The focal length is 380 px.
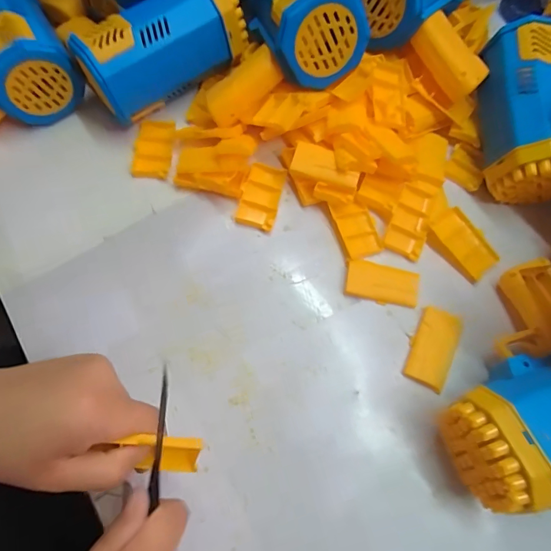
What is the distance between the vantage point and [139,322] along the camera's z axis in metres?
0.318

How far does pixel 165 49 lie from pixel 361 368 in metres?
0.326

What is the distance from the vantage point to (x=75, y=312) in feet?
1.041

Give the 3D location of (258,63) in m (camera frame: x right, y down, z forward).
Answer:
(-0.016, -0.190, 0.338)

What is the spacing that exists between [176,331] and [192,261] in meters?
0.064

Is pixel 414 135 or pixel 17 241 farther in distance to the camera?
pixel 414 135

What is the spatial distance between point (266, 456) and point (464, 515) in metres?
0.150

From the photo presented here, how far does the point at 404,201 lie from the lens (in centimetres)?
34.9

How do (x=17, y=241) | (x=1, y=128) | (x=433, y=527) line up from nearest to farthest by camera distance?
(x=433, y=527), (x=17, y=241), (x=1, y=128)

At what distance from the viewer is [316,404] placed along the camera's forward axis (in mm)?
297

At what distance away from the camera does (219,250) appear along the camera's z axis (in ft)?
1.120

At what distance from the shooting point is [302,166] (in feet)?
1.126

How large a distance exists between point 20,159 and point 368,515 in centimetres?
43.8

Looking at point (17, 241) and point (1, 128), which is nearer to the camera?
point (17, 241)

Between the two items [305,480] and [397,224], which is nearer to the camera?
[305,480]

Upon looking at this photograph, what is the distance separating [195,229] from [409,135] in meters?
0.229

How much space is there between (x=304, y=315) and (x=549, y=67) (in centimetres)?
29.7

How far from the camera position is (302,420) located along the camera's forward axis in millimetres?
294

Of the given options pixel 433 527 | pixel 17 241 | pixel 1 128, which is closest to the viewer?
pixel 433 527

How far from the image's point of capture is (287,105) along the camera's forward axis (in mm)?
333

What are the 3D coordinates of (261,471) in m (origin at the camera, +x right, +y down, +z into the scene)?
(-0.010, 0.146, 0.280)

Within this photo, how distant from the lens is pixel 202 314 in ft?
1.056

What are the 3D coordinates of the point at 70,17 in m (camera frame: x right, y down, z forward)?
(-0.218, -0.274, 0.400)
